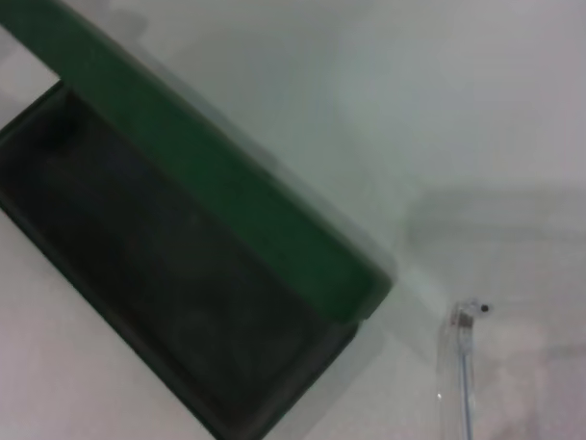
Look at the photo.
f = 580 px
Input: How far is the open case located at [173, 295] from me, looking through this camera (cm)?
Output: About 20.8 cm
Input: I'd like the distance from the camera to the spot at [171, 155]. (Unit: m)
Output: About 0.154 m
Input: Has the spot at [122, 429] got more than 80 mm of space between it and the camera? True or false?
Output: True
